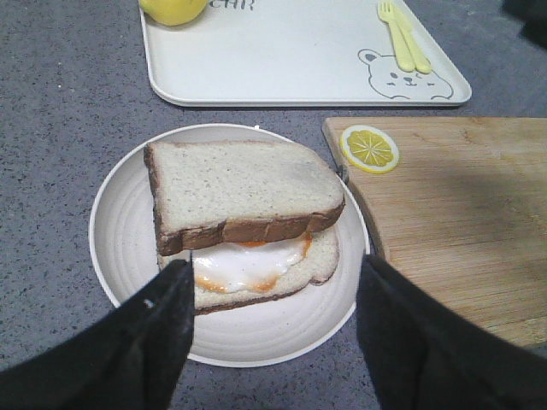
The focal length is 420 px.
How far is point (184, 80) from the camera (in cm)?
41.8
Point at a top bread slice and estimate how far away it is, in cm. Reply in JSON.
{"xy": [220, 191], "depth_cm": 28.6}
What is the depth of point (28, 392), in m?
0.061
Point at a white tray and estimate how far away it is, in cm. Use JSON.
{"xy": [251, 53], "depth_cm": 47.3}
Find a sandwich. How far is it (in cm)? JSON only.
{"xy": [255, 207], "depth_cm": 28.2}
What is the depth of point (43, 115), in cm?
35.3
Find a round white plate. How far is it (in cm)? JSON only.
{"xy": [270, 332], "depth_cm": 27.9}
